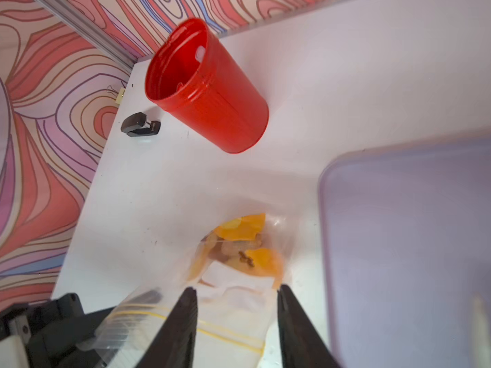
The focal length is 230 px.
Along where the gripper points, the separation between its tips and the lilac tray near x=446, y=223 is eleven centimetres.
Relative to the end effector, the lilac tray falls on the right.
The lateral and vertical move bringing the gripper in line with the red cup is five centimetres left and five centimetres up.
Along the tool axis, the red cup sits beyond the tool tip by twenty centimetres.
